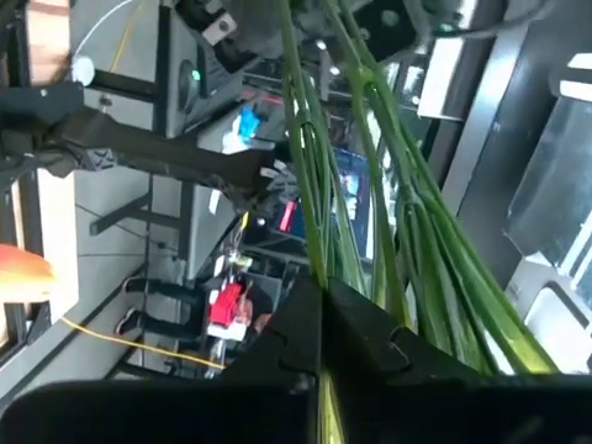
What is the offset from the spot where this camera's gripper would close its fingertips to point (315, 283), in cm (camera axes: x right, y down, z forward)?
(-0.4, -0.3, -0.9)

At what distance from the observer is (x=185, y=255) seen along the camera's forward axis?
1170 mm

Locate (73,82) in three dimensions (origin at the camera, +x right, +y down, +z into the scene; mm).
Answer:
(-367, -231, 645)

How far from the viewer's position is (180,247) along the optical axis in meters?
1.161

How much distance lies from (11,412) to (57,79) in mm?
741

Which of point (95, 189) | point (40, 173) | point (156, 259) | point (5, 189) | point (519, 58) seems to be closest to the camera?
point (5, 189)

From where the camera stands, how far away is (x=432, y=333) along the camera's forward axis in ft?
0.360

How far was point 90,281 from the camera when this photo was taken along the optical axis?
2.520 metres

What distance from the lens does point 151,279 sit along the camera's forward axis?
328.9 centimetres

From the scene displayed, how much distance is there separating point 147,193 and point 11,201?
2523 mm

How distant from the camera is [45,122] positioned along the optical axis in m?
0.540

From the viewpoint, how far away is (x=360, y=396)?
0.228ft

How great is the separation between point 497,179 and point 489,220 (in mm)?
346

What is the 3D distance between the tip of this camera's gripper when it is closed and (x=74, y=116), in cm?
52.9

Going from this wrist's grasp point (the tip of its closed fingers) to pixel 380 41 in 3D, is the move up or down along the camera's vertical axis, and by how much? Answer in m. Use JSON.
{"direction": "up", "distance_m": 0.127}

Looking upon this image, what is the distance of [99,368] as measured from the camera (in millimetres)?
2874

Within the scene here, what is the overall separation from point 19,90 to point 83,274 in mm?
2159

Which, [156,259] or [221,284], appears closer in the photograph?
[221,284]

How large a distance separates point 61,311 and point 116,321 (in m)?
2.439

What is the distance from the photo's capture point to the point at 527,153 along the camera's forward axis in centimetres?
313.4

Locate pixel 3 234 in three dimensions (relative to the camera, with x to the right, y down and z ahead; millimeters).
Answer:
(-450, 20, 597)

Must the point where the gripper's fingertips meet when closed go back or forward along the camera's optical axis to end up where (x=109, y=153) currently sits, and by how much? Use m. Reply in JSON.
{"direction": "forward", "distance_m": 0.407}

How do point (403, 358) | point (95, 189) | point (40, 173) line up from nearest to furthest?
point (403, 358)
point (40, 173)
point (95, 189)

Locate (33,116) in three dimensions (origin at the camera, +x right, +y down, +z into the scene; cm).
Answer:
(-38.3, -15.4, 56.9)

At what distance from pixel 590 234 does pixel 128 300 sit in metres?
3.131

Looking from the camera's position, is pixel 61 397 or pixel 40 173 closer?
pixel 61 397

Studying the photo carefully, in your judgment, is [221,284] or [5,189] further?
[221,284]
